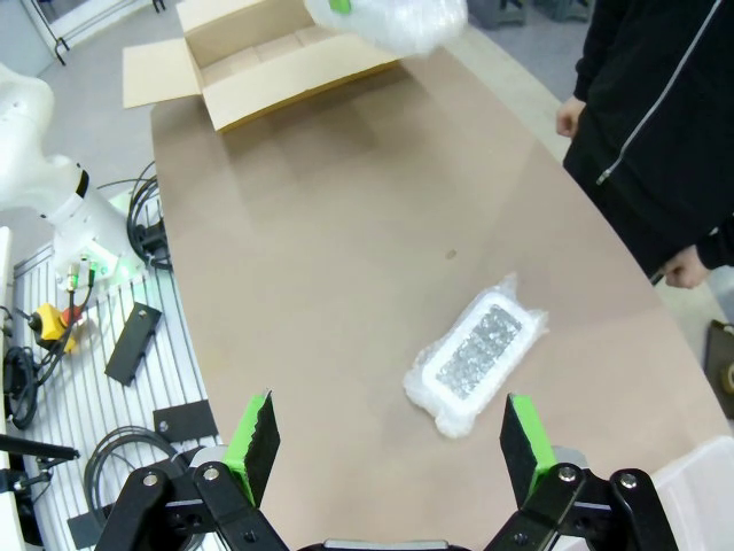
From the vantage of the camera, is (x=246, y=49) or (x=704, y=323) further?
(x=704, y=323)

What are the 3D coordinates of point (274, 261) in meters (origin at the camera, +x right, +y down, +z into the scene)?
(-0.125, -0.031, 0.549)

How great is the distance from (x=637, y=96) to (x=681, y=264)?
309mm

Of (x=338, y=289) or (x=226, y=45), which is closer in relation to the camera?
(x=338, y=289)

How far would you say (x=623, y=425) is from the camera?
41.5 centimetres

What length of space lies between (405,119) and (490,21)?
79.79 inches

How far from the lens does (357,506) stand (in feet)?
1.34

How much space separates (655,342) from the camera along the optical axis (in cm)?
45.4

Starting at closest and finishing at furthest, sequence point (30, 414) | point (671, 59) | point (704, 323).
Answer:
point (671, 59) < point (30, 414) < point (704, 323)

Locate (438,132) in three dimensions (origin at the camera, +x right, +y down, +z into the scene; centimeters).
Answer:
(11.4, -24.2, 62.6)

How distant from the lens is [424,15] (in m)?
0.29

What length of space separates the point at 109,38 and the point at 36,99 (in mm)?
3493

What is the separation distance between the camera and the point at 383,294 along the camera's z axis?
51.6 cm

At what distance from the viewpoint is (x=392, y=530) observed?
0.40m

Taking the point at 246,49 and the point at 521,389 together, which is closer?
the point at 521,389

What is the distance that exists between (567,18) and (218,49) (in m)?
2.59

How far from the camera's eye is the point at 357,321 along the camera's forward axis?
503 mm

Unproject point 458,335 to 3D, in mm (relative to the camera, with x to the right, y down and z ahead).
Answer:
(97, 55, 432)

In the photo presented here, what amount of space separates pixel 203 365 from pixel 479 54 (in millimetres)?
2200

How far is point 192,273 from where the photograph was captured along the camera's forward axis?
55.2 centimetres

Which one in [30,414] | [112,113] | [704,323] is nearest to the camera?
[30,414]

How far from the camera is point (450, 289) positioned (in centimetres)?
51.0

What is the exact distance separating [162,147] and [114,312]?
329 millimetres
